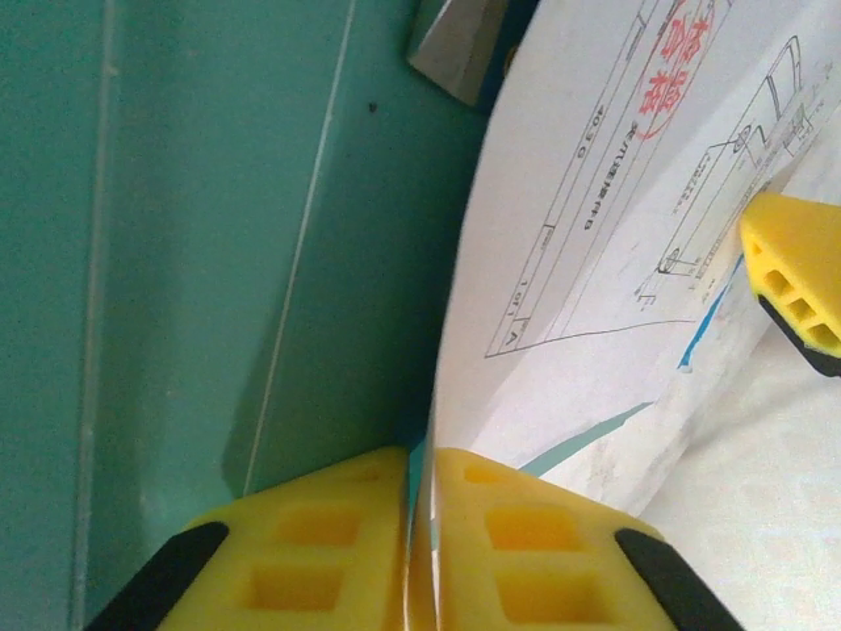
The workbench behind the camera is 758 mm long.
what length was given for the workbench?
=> 758 mm
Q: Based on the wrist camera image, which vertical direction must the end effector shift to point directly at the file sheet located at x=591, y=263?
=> Up
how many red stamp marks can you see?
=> Just one
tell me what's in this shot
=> A yellow gripper is pinching the edge of a printed technical drawing next to a green surface with pale lines, and another yellow finger-like part is at the right.
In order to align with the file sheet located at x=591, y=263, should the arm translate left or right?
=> Right
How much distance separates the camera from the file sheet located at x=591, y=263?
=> 11.1 cm
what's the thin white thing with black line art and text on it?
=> It's a sheet of paper with a technical drawing printed on it.
